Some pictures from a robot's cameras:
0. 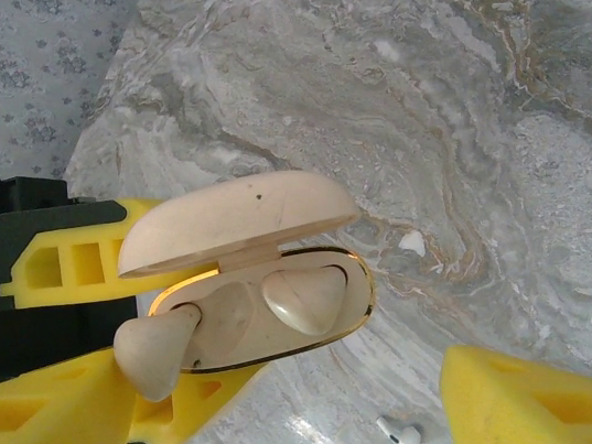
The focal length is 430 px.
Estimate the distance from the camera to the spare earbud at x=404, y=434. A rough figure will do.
309 millimeters.
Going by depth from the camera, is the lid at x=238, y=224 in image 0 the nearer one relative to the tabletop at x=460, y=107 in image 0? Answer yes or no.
Yes.
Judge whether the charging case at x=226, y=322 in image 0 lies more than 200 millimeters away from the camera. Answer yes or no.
No.
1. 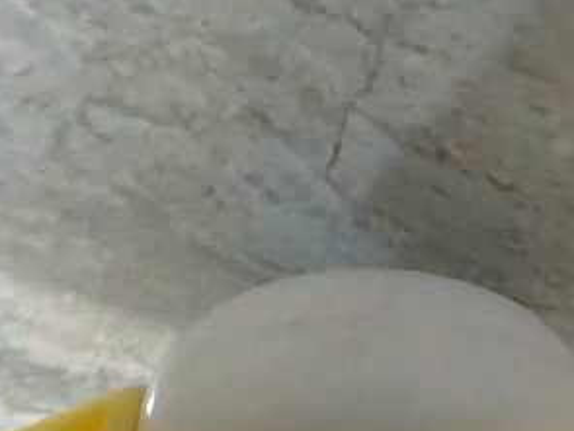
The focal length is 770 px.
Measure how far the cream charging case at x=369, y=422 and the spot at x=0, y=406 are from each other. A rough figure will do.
75 millimeters.
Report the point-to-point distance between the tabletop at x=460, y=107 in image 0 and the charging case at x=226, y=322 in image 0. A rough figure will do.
307 millimeters.
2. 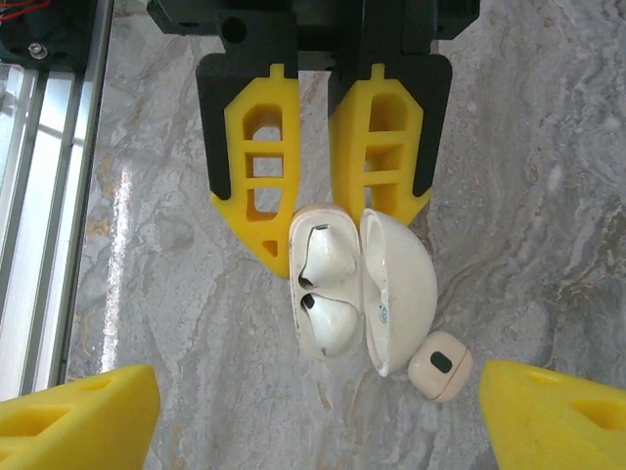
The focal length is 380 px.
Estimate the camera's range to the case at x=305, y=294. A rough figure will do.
115 millimeters.
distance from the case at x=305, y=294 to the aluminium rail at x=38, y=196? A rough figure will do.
308 millimeters.
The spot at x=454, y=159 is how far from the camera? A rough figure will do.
383 millimeters.
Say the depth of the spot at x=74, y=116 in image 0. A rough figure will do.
655 millimeters.
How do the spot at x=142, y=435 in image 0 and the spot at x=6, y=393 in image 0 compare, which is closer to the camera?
The spot at x=6, y=393 in image 0.
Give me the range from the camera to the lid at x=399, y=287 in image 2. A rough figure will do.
96 millimeters.
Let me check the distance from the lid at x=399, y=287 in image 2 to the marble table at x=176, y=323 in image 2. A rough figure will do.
256 millimeters.
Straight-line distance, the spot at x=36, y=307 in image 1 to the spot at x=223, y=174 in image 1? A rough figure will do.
38 millimeters.
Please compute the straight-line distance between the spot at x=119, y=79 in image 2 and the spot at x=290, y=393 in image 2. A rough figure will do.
317 millimeters.
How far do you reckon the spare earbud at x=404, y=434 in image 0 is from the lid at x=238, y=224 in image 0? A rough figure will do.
282 millimeters.
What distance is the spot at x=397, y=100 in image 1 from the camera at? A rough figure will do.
76 millimeters.
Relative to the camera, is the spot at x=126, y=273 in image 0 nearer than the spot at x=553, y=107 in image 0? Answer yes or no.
Yes.
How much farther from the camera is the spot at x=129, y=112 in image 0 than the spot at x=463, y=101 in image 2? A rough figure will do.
169 millimeters.
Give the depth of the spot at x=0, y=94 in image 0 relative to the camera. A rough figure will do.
570 millimeters.
